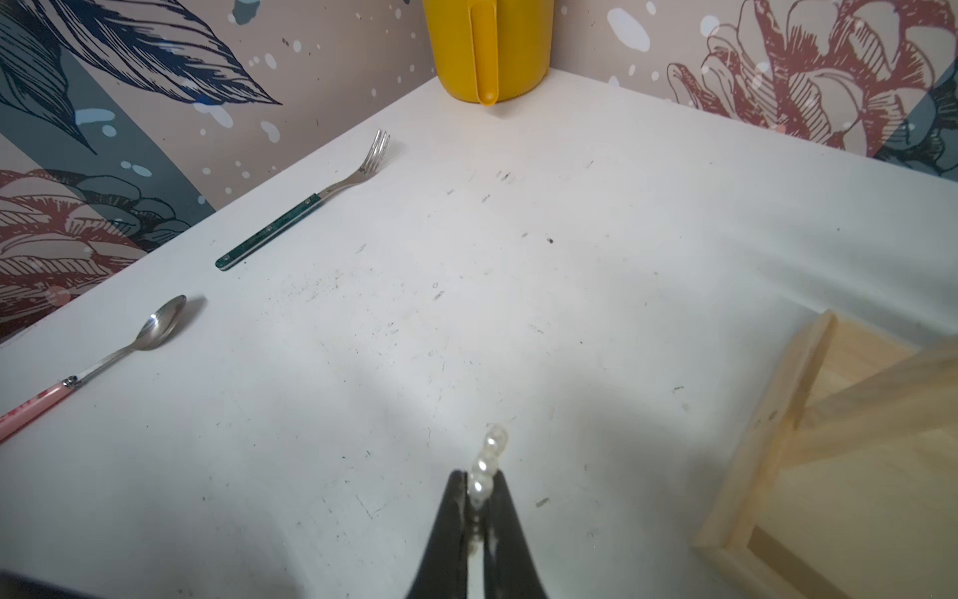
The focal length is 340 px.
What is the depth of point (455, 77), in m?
0.423
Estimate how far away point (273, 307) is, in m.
0.295
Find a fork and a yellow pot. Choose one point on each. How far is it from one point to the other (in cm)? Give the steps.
Fork: at (231, 258), depth ~ 32.6 cm
Yellow pot: at (490, 38), depth ~ 34.7 cm
Difference in the image plane ~ 33.1 cm
Depth difference = 34.7 - 32.6 = 2.1 cm
Distance = sqrt(difference in the image plane**2 + depth difference**2) = sqrt(33.1**2 + 2.1**2) = 33.2 cm
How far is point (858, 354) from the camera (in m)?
0.199
